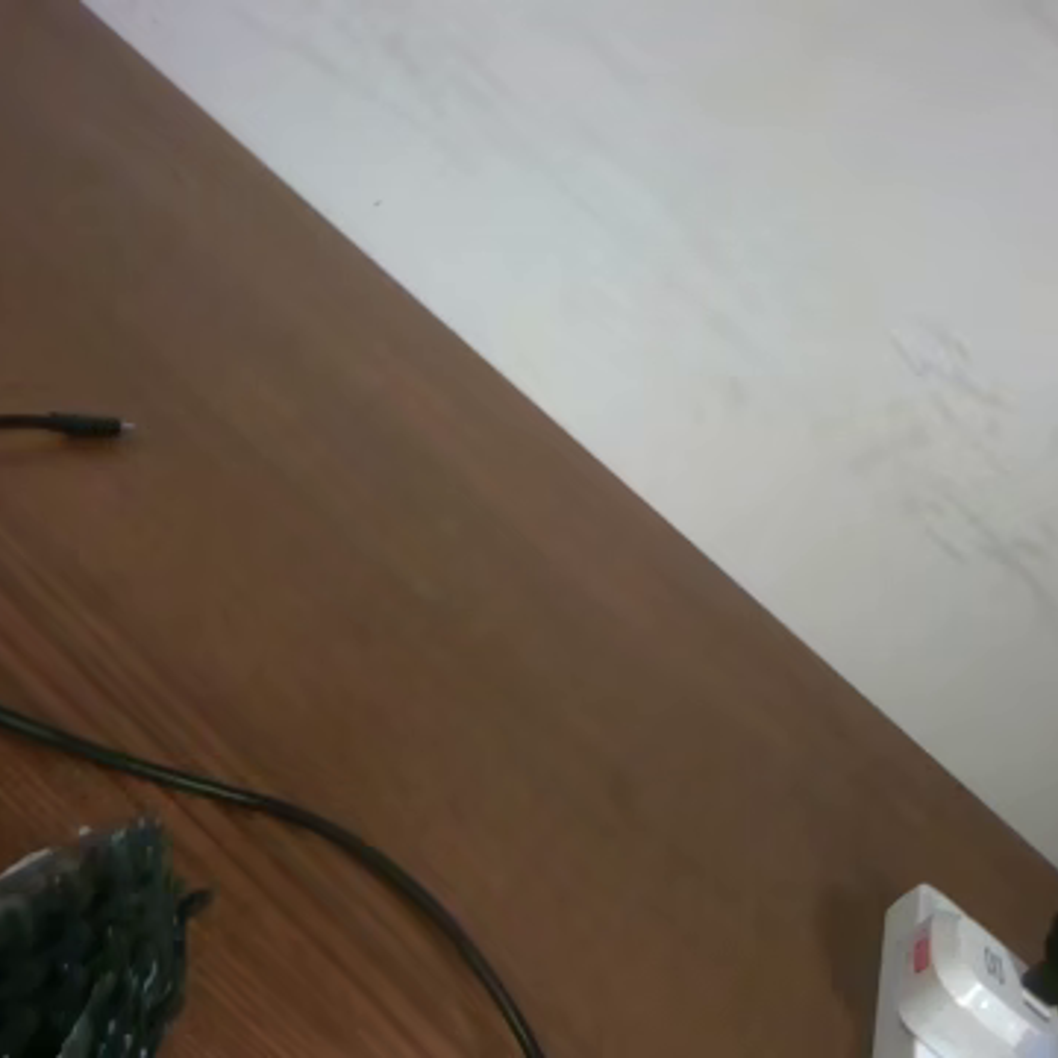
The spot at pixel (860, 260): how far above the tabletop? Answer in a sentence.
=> Measured up from the tabletop, the spot at pixel (860, 260) is at 8.2 inches.
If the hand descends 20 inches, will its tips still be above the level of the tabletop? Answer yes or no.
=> No.
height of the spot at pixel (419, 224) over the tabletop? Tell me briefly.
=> The spot at pixel (419, 224) is 1.8 inches above the tabletop.
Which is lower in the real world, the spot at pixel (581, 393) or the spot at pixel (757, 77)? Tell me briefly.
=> The one that's lower is the spot at pixel (581, 393).
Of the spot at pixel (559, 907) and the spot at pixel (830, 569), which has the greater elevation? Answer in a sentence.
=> Of the spot at pixel (559, 907) and the spot at pixel (830, 569), the spot at pixel (830, 569) is higher.
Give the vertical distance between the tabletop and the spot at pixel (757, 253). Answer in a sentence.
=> Measured up from the tabletop, the spot at pixel (757, 253) is at 6.8 inches.
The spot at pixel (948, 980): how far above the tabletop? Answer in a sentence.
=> Measured up from the tabletop, the spot at pixel (948, 980) is at 2.0 inches.
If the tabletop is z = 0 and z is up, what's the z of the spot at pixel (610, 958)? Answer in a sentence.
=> Measured up from the tabletop, the spot at pixel (610, 958) is at 0.0 inches.
